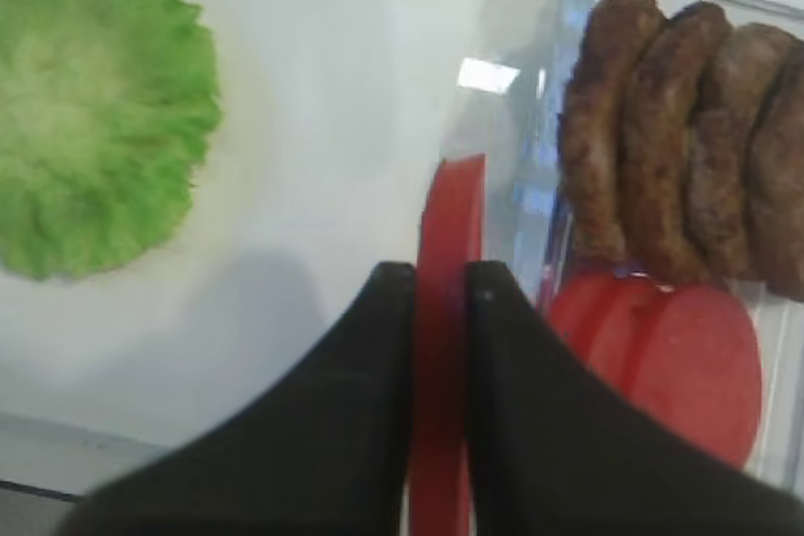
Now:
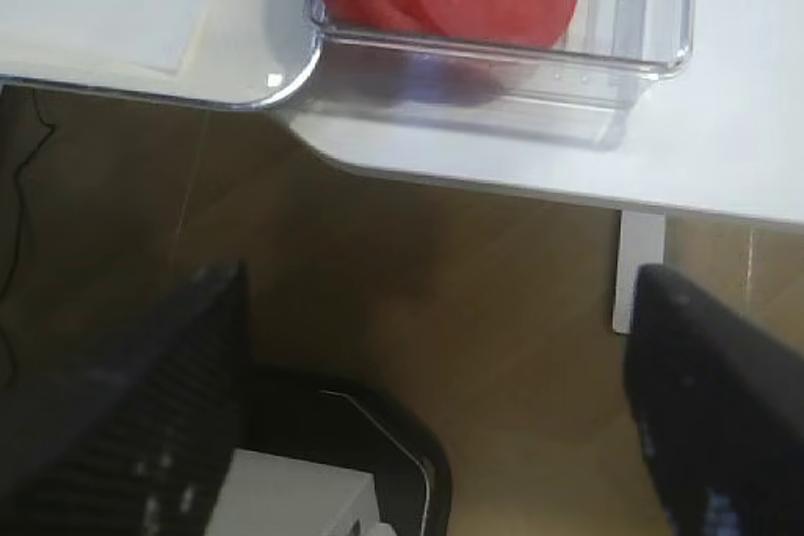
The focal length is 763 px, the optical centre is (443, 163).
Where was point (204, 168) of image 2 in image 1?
hidden
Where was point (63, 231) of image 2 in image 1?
hidden
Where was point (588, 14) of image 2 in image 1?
[763, 423]
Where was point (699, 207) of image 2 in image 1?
out of view
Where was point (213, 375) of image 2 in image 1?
on the gripper
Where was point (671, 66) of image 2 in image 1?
out of view
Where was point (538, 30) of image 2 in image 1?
hidden
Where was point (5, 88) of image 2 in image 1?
out of view
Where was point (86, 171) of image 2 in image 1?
hidden
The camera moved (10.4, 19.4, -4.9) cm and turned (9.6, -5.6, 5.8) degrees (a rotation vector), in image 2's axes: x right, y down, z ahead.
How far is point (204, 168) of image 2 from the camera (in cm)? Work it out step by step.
Same point in image 1: hidden, so can't triangulate
Estimated depth ≈ 110.3 cm
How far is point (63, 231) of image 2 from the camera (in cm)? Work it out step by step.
Same point in image 1: hidden, so can't triangulate
Estimated depth ≈ 108.6 cm
